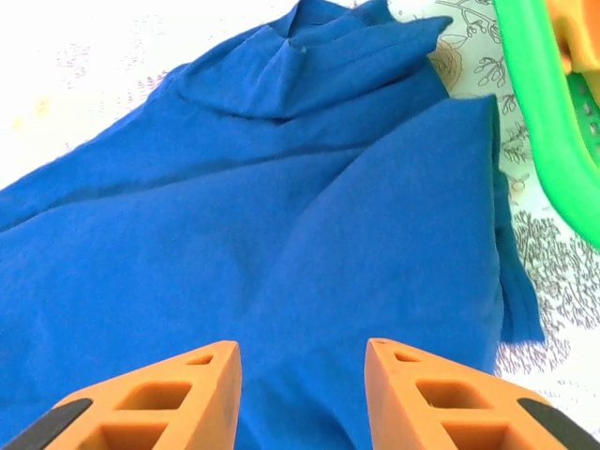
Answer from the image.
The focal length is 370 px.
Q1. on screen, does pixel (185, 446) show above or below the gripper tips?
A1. Below.

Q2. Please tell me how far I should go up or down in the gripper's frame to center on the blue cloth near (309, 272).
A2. Down: 0.043 m.

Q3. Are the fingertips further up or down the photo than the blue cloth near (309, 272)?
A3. Down.

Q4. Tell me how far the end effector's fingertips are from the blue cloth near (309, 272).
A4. Roughly 0.113 m.

